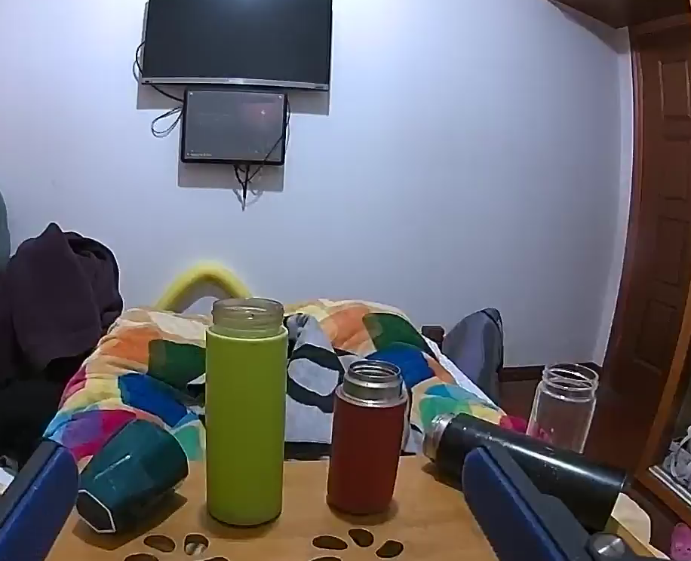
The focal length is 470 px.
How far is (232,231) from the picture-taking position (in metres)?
1.852

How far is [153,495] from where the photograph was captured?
31.4 centimetres

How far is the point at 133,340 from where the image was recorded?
875mm

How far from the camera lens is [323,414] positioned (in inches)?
24.45

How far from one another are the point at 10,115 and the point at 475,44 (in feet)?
6.867

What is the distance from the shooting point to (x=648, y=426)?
6.556ft

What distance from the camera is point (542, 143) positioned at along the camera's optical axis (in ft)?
7.009

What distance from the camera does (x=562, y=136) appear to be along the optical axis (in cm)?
216.3

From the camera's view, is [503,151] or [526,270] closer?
[503,151]

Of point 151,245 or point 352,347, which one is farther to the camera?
point 151,245

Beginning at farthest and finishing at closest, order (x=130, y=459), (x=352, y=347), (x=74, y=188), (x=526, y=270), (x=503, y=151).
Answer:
1. (x=526, y=270)
2. (x=503, y=151)
3. (x=74, y=188)
4. (x=352, y=347)
5. (x=130, y=459)

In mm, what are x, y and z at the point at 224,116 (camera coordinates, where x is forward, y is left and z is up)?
(1682, 451, 645)

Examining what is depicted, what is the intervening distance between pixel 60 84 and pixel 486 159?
190.5cm

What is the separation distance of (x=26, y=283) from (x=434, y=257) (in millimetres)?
1674

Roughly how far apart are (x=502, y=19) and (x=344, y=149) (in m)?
1.097

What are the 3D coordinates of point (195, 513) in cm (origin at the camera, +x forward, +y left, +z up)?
(34.3, 12.3, -19.9)

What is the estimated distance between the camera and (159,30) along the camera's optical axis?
1539 millimetres

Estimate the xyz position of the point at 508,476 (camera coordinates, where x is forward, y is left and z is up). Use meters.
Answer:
(0.091, -0.037, -0.042)

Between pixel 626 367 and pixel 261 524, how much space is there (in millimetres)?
2586

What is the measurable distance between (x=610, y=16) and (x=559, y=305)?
1694 mm

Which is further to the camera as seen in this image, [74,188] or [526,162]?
[526,162]

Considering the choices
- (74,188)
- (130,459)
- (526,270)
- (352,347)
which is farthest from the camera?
(526,270)

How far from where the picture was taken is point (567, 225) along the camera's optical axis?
2.275 metres
